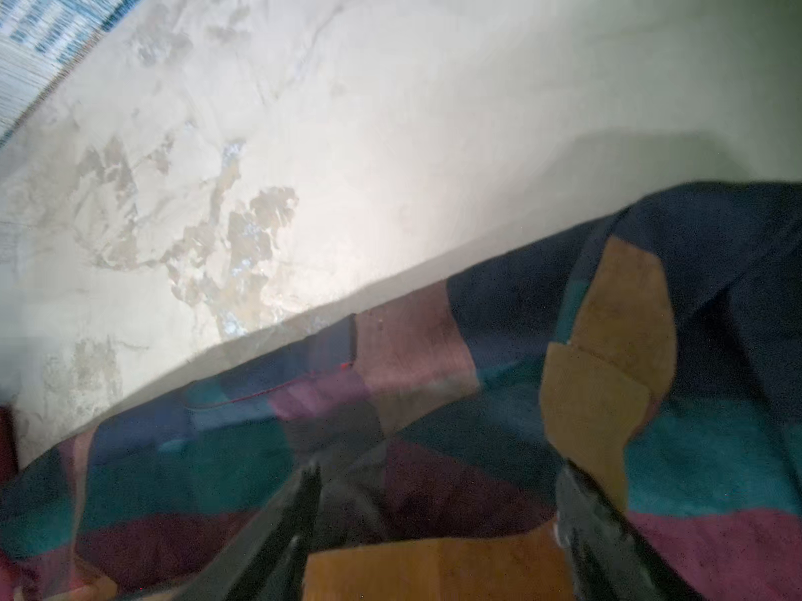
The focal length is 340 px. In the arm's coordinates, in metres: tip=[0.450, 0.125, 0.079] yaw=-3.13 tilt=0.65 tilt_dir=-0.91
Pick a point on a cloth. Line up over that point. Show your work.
Cloth: pixel (776, 454)
Where the gripper would land: (470, 450)
Gap right in the picture ≈ 0.086 m
Gap up in the picture ≈ 0.009 m
Picture right, in the arm's axes = (cos(yaw), sin(yaw)) = (cos(-3.13), sin(-3.13)) = (-1.000, -0.012)
Picture up, in the arm's axes = (-sin(yaw), cos(yaw)) = (0.012, -1.000)
Move = gap right × picture right + gap up × picture up = 0.086 × (-1.000, -0.012) + 0.009 × (0.012, -1.000) = (-0.086, -0.010) m
New position = tip + move = (0.450, 0.125) + (-0.086, -0.010) = (0.364, 0.115) m
Distance to move = √((-0.086)² + (-0.010)²) = 0.087 m
Already lined up (within 0.02 m)? 0.087 ≥ 0.02, so no
